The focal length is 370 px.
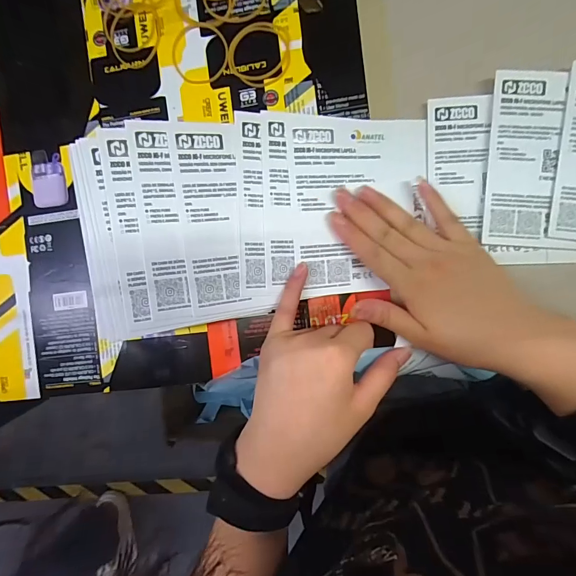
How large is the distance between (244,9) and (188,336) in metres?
0.26

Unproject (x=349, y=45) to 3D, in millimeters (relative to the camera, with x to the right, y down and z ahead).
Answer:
(46, -182, 279)

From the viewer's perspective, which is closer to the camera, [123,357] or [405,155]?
[405,155]

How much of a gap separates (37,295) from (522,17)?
2.308 feet

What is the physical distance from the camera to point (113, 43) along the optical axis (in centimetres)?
29.9

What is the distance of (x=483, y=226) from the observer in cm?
26.4

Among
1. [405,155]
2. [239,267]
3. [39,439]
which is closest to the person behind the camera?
[239,267]

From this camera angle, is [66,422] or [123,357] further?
[66,422]

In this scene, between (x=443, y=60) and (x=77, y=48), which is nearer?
(x=77, y=48)

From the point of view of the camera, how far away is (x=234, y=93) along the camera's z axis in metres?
0.29

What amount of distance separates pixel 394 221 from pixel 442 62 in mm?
549

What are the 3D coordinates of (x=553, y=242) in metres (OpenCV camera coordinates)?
(0.186, -0.032, 0.261)

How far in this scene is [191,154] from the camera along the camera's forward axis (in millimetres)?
232

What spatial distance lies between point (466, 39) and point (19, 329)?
0.73 meters

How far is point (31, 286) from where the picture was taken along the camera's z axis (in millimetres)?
317

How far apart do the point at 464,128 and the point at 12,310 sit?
391mm

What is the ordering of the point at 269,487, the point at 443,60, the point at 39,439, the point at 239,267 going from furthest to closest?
the point at 39,439
the point at 443,60
the point at 239,267
the point at 269,487

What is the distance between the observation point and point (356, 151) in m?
0.26

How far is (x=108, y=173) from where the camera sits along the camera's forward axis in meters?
0.22

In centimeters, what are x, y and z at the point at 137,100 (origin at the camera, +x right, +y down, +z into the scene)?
(-12.2, -15.1, 30.0)

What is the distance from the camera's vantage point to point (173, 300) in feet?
0.76

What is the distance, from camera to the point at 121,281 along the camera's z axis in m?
0.22

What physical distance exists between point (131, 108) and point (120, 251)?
0.15 metres
